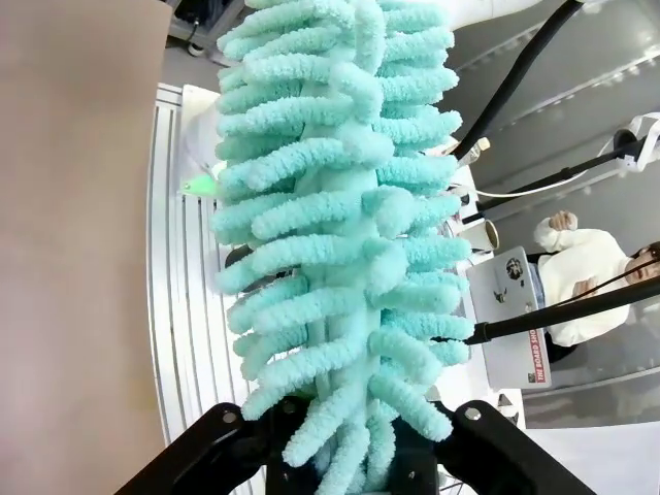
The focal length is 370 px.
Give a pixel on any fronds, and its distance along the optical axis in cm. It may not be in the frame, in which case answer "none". x=340, y=268, 9.4 centimetres
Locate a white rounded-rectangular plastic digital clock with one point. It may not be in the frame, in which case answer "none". none
